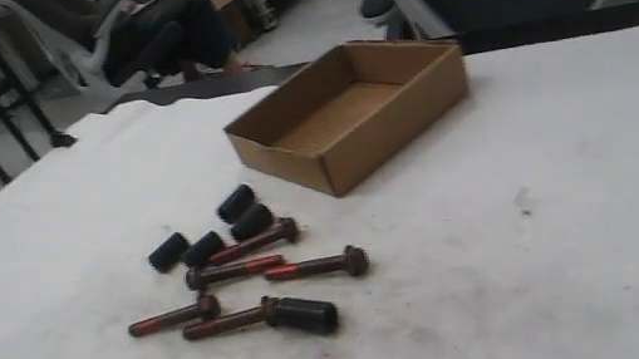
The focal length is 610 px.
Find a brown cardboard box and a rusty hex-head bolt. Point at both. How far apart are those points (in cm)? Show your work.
Brown cardboard box: pixel (359, 103), depth: about 56.2 cm
Rusty hex-head bolt: pixel (354, 262), depth: about 37.6 cm
Gap in the image plane: about 14.8 cm
Depth gap = 56.2 - 37.6 = 18.6 cm
Total distance = sqrt(gap in the image plane^2 + depth gap^2) = sqrt(14.8^2 + 18.6^2) = 23.8 cm
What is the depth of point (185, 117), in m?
0.72
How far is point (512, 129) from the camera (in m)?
0.42
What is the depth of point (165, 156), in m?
0.66
